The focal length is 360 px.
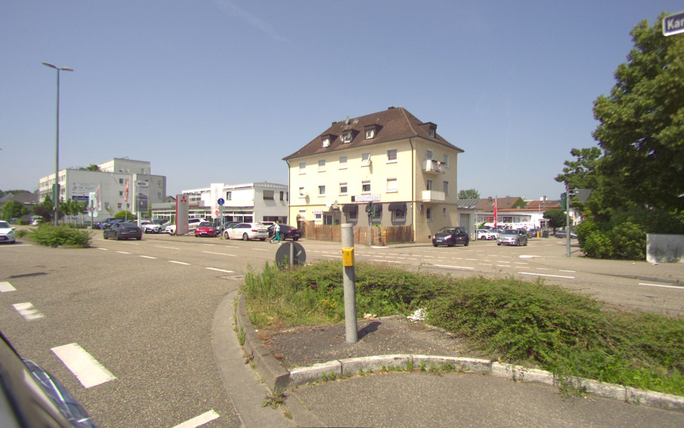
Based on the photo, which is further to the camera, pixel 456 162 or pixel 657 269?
pixel 456 162

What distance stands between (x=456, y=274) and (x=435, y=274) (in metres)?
0.74

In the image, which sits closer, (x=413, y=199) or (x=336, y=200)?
(x=413, y=199)

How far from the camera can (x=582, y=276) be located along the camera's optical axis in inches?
446

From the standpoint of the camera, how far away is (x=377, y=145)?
3546cm

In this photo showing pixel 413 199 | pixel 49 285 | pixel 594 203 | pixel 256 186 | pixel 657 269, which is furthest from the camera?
pixel 256 186

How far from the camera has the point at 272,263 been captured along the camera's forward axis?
13760 millimetres

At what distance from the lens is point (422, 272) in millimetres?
11973

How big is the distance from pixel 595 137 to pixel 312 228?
78.7 ft

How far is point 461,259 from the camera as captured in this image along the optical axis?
18016 millimetres

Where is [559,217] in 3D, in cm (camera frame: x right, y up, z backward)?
(4729, -84, -7558)

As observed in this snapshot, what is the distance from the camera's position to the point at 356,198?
3768 centimetres

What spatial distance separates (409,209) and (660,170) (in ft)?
62.8

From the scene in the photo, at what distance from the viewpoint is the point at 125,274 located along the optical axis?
9807mm

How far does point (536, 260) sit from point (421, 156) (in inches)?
726

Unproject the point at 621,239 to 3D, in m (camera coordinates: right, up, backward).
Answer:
(11.69, -1.07, -14.57)

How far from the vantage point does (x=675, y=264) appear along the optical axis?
12969 mm

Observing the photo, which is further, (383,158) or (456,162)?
(456,162)

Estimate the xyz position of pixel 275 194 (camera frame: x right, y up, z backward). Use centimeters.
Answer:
(-922, 268, -5332)

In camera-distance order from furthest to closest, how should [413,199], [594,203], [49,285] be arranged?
[413,199] > [594,203] > [49,285]

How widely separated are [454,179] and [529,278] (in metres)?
30.0

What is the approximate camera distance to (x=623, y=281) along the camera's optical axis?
10.6 meters

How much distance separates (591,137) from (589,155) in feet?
81.6
